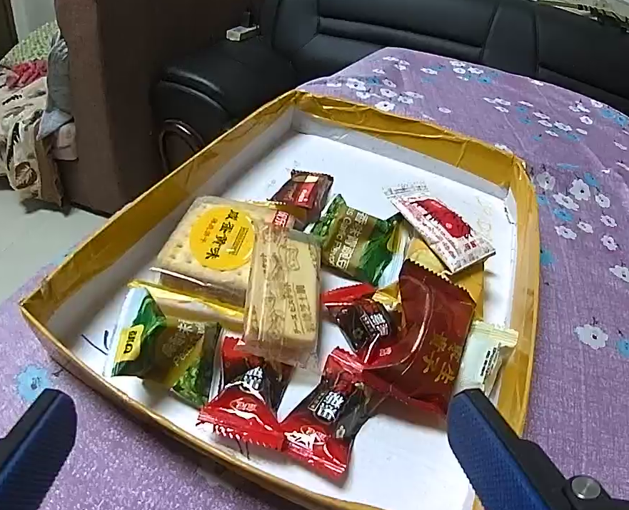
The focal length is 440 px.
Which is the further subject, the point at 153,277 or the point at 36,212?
the point at 36,212

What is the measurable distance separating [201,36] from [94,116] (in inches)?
19.19

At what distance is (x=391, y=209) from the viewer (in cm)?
33.1

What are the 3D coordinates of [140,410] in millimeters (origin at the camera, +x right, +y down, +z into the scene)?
(-67, 61, 155)

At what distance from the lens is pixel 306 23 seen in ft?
4.83

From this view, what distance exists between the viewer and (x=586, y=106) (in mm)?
596

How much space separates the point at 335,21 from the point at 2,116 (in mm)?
1359

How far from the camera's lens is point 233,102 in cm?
125.3

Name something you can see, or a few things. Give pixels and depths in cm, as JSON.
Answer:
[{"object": "shallow yellow-rimmed tray", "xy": [526, 255], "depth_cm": 25.7}, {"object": "large dark red packet", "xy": [430, 334], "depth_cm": 19.6}, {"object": "black sofa", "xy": [444, 20], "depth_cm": 131.5}]

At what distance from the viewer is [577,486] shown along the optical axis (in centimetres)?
6.7

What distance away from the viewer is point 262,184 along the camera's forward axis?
334mm

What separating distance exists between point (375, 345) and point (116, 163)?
1321mm

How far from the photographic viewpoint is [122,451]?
0.551 ft

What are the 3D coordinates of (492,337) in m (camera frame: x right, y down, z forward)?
(0.095, 0.042, 0.216)

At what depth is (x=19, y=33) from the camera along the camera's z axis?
2325 mm

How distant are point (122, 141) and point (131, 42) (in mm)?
330

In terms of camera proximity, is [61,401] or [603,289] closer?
[61,401]
